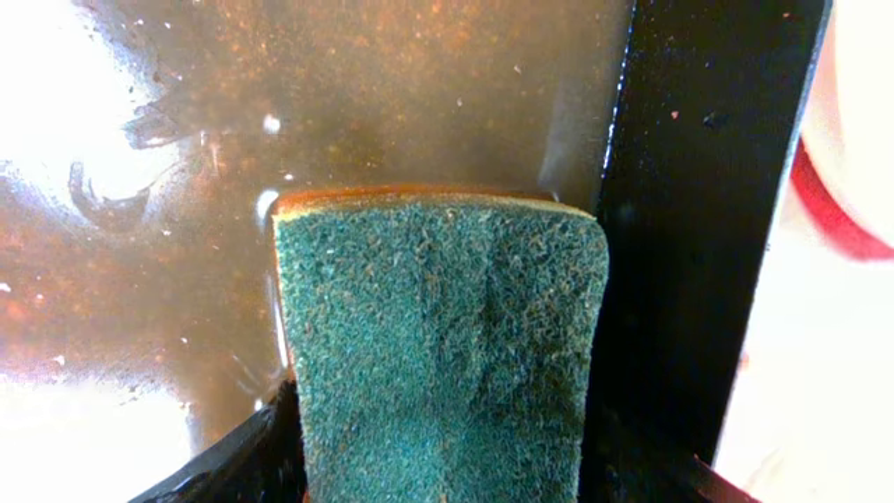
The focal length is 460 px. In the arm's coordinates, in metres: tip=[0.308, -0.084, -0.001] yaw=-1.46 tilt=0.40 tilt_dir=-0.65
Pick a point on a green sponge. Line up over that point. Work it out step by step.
Green sponge: pixel (440, 348)
Where the gripper would land: (443, 413)
Offset right in the picture ≈ -0.005 m
Offset up in the picture ≈ 0.021 m
Picture right, in the arm's axes = (cos(yaw), sin(yaw)) = (cos(-1.46), sin(-1.46)) = (0.111, -0.994)
Picture up, in the arm's axes = (-sin(yaw), cos(yaw)) = (0.994, 0.111)
Move = offset right × picture right + offset up × picture up = -0.005 × (0.111, -0.994) + 0.021 × (0.994, 0.111) = (0.020, 0.007) m
Target = tip + move = (0.308, -0.084) + (0.020, 0.007) = (0.328, -0.077) m
Length of the move = √(0.020² + 0.007²) = 0.021 m
Lined up before the move (within 0.02 m)? 0.021 ≥ 0.02, so no
